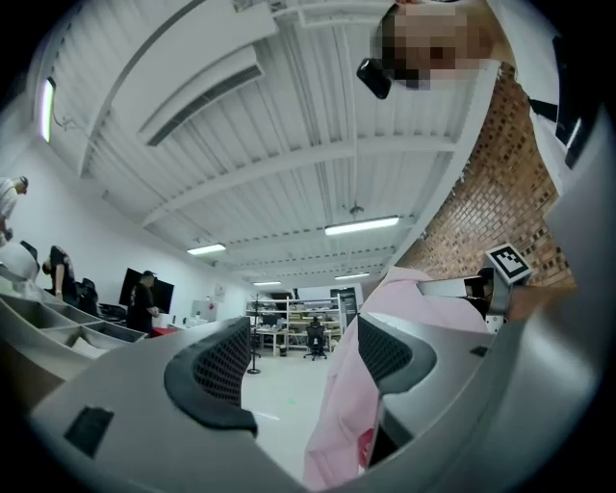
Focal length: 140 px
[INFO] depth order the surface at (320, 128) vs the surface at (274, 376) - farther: the surface at (274, 376)
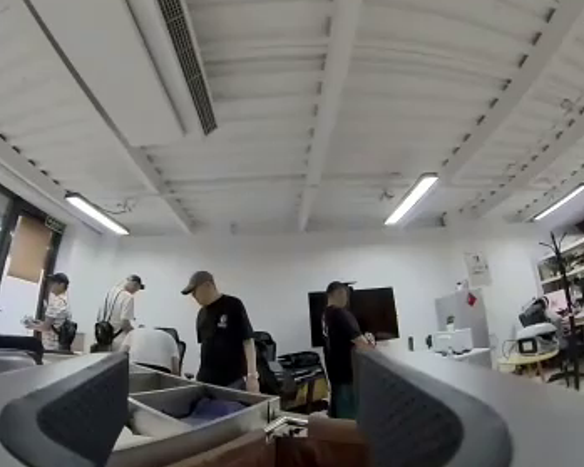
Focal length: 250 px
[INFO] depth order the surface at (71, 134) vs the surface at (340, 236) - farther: the surface at (340, 236)
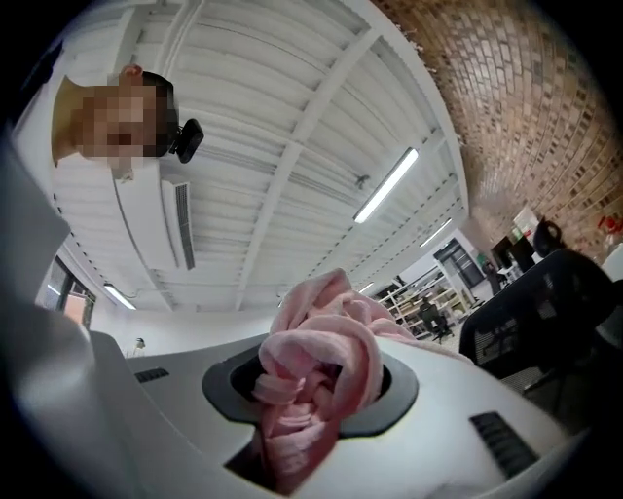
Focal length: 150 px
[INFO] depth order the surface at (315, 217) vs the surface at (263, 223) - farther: the surface at (315, 217)
